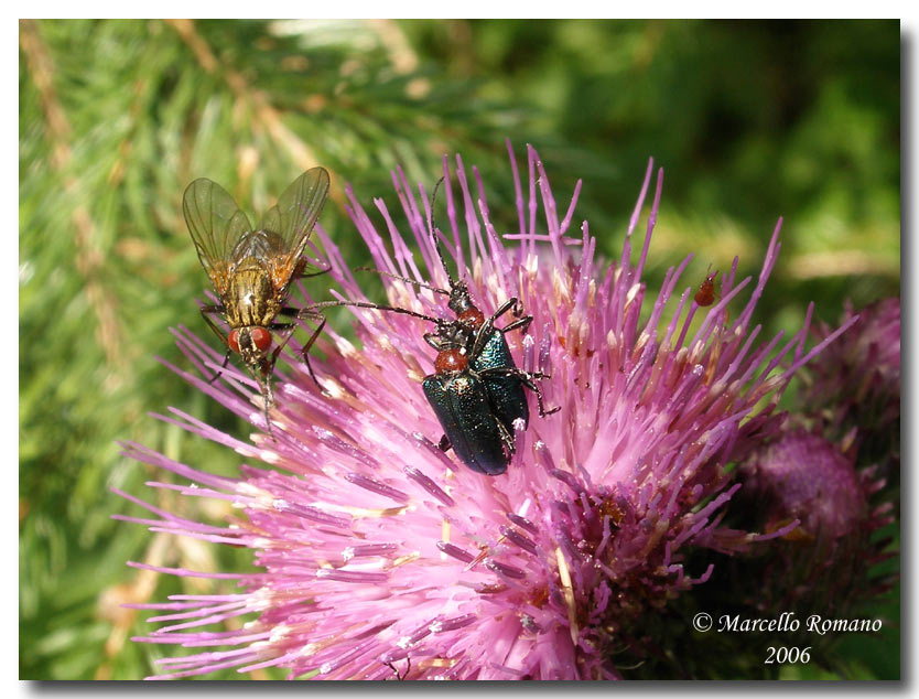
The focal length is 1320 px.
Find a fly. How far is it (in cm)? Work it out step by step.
Position in the image: (255, 269)
Edge pixels: (219, 185), (270, 430)
Apparent size = sqrt((270 - 219)^2 + (430 - 185)^2) = 250 px
Real size: about 1.5 cm
Distance from the camera = focal length * real size / apparent size = 1320 * 1.5 / 250 = 7.9 cm
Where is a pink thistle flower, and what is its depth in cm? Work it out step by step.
Position in the image: (454, 525)
Edge pixels: (140, 641), (845, 326)
Apparent size = sqrt((845 - 140)^2 + (641 - 326)^2) = 772 px
Real size: about 4.2 cm
Distance from the camera = focal length * real size / apparent size = 1320 * 4.2 / 772 = 7.2 cm
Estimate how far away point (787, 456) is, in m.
0.075
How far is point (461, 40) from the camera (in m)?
0.112
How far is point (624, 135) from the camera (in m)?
0.113
